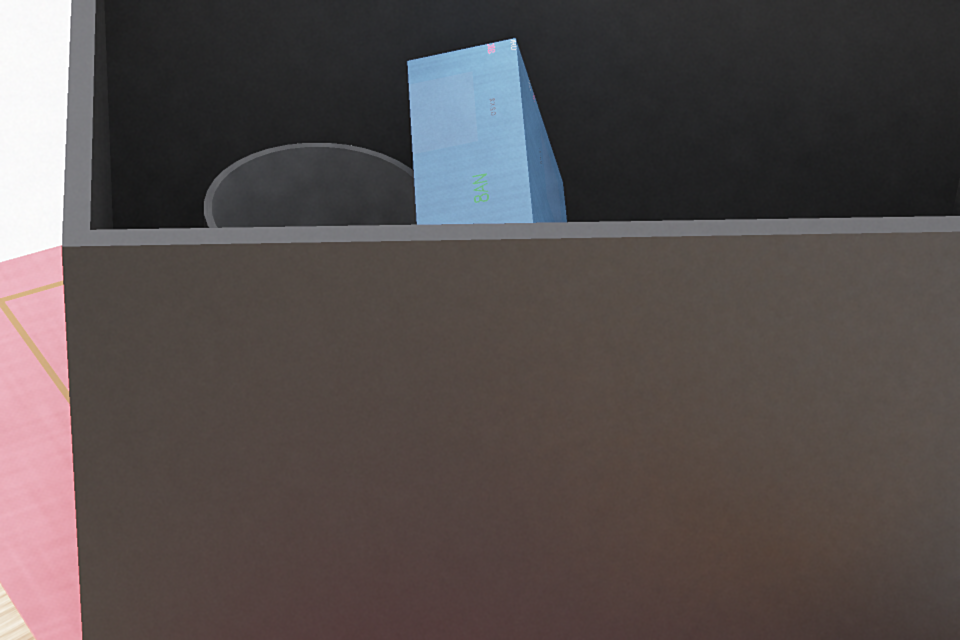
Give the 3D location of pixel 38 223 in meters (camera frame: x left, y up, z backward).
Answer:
(0.449, 0.098, -2.587)

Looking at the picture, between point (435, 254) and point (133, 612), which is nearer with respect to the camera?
point (435, 254)

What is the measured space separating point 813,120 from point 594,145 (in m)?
0.09

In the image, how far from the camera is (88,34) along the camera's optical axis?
2.831 ft

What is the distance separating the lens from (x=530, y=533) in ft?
2.81

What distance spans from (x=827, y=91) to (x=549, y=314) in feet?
1.00

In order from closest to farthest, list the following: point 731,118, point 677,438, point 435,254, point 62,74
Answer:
1. point 435,254
2. point 677,438
3. point 731,118
4. point 62,74

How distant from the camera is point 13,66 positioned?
2.82m

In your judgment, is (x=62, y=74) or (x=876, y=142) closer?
(x=876, y=142)

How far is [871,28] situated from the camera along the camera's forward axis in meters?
1.05

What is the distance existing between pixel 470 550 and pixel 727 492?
0.09m

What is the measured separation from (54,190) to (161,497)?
1.85 m

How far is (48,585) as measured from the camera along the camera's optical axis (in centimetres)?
96.4

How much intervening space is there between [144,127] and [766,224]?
13.25 inches

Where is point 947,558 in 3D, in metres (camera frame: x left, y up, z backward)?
(-0.163, -0.083, -0.885)

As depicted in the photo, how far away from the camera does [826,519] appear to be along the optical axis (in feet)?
2.85

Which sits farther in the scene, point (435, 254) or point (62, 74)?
point (62, 74)

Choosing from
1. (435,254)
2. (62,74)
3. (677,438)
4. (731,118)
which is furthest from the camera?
(62,74)

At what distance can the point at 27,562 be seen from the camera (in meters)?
0.97

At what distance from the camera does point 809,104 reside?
3.503ft

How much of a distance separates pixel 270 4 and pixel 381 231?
0.26 metres

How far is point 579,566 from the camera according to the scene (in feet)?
2.85

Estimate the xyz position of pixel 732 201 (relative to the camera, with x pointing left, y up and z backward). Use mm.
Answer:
(-109, 51, -1094)
